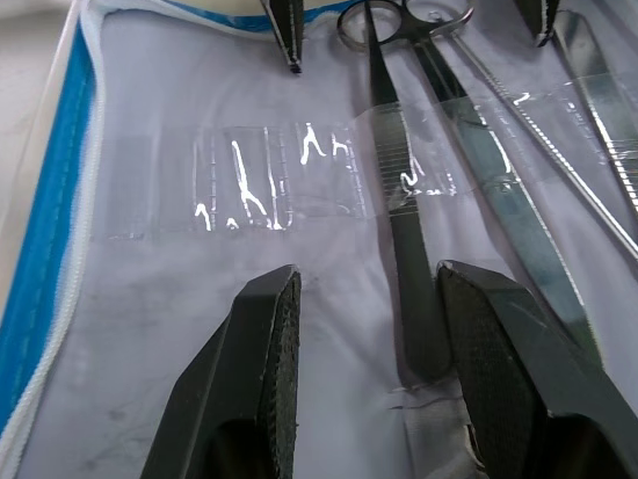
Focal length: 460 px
Which one is less deep in the scene, the point at (428, 419) or the point at (367, 178)?
Answer:
The point at (428, 419)
Tell me the distance from the viewpoint to the point at (415, 461). In cm, please.
Answer:
8.3 cm
Give me the depth of the point at (546, 87). In cm, please.
Answer:
12.5 cm
The point at (289, 267): more than 4 cm from the lens or not? True or false?
Answer:
True
